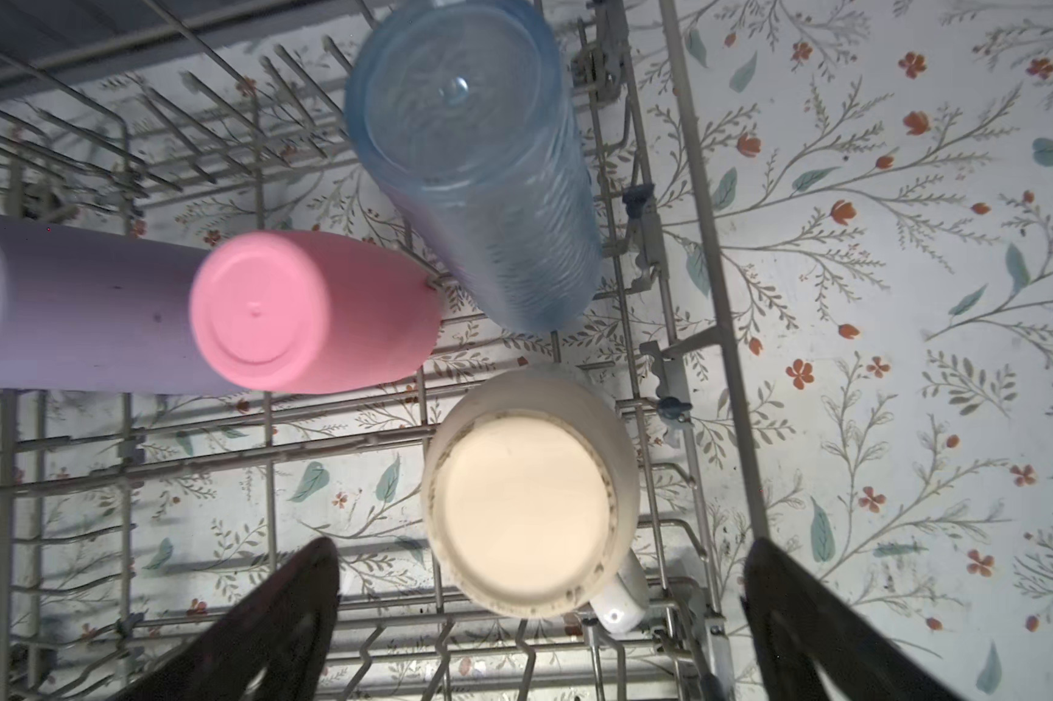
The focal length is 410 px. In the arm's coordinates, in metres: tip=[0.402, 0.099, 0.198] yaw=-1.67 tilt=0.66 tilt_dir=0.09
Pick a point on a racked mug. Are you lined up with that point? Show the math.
Racked mug: pixel (525, 509)
Going straight down, the gripper lands at: (558, 507)
Gap right in the image: about -0.012 m
Gap up in the image: about -0.001 m
Image right, in the arm's axes = (cos(yaw), sin(yaw)) = (cos(-1.67), sin(-1.67)) = (-0.099, -0.995)
Image up, in the arm's axes = (-sin(yaw), cos(yaw)) = (0.995, -0.099)
Move = gap right * image right + gap up * image up = -0.012 * (-0.099, -0.995) + (-0.001) * (0.995, -0.099) = (0.000, 0.012) m
Goal = tip + move = (0.402, 0.099) + (0.000, 0.012) = (0.402, 0.111) m
Length of the move = sqrt(0.000^2 + 0.012^2) = 0.012 m
Lined up (within 0.02 m)? 0.012 < 0.02, so yes
